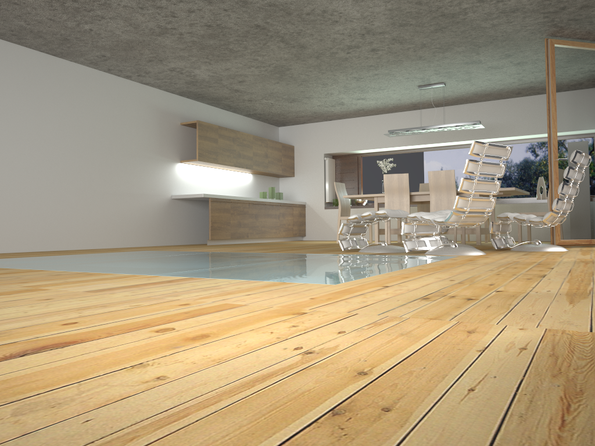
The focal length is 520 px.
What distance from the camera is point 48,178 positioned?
251 inches

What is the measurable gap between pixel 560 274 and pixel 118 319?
217cm

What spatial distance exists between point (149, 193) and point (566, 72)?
584 centimetres

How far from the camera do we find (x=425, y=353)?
1.00m

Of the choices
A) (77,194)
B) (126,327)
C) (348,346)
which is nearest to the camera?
(348,346)

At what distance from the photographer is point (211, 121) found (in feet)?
30.1

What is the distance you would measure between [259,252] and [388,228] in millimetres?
2942

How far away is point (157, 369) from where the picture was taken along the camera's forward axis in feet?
2.98

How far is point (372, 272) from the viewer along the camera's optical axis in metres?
2.88

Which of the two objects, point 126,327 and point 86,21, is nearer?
point 126,327

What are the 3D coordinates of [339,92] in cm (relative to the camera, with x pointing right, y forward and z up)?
(67, 836, 187)

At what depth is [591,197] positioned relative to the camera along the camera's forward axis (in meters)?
6.03

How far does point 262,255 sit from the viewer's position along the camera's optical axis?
4847 mm

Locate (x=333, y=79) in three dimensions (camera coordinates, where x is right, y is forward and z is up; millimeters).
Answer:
(530, 7638, 1895)

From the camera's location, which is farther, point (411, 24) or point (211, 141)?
point (211, 141)

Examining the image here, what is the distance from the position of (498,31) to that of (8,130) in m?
5.72

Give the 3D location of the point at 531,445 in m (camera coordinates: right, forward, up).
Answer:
(0.26, 0.58, -0.27)

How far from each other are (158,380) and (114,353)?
0.78ft

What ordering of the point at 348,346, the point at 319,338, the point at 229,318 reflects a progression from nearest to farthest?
the point at 348,346 → the point at 319,338 → the point at 229,318

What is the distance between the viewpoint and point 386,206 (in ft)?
24.4

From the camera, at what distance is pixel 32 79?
6229mm

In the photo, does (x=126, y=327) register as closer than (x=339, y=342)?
No

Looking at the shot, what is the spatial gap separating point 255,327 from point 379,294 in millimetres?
740
